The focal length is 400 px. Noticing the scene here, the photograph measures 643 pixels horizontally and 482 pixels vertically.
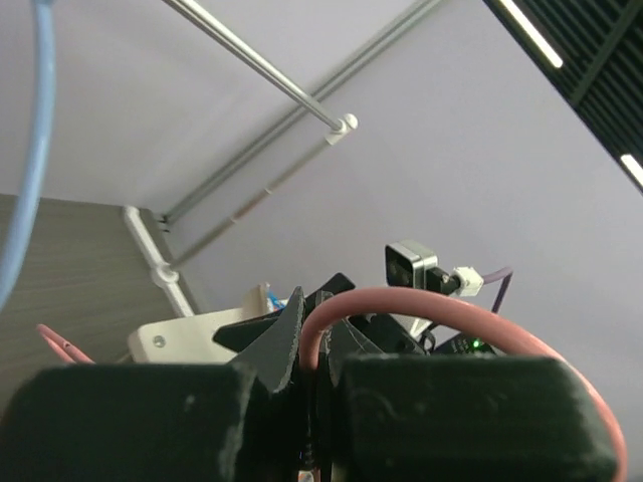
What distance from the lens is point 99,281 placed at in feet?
2.569

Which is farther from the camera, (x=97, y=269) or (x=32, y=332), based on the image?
(x=97, y=269)

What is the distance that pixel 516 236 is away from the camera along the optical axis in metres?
0.796

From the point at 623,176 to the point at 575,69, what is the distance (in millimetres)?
2736

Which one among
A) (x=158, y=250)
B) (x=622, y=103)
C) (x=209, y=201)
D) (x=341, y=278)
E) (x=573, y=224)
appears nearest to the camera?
(x=341, y=278)

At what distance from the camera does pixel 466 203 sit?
83.5cm

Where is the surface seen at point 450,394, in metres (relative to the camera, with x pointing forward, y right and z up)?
(0.032, 0.010, -0.012)

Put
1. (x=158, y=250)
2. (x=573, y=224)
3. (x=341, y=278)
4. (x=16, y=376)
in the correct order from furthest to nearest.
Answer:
(x=158, y=250) → (x=573, y=224) → (x=16, y=376) → (x=341, y=278)

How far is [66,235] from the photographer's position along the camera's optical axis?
778 millimetres

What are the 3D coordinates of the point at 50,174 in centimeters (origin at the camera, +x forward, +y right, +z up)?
(74.0, -51.6, 13.1)

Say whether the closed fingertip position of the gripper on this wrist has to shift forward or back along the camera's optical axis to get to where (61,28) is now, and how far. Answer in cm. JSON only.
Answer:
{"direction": "forward", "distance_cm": 37.0}

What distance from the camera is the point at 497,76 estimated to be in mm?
818

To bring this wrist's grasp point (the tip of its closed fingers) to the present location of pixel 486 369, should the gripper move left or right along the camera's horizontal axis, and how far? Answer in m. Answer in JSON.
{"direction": "right", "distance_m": 0.017}

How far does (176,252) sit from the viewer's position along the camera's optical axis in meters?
1.074

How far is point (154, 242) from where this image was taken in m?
0.980

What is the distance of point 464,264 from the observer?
0.832 metres

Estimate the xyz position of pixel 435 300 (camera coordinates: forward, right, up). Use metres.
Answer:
(0.073, 0.021, -0.011)

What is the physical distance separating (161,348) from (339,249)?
2.013 ft

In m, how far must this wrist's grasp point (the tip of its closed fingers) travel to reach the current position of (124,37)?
0.610

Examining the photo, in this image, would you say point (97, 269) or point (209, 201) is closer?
point (97, 269)

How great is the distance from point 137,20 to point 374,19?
0.504m

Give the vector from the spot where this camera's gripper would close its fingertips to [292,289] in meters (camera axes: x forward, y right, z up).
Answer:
(0.831, -0.070, -0.097)

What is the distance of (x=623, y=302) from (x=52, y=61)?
909mm

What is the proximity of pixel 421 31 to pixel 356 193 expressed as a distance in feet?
1.283

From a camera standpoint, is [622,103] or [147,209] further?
[622,103]

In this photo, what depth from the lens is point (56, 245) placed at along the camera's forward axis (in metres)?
0.747

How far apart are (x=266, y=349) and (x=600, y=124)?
12.400 ft
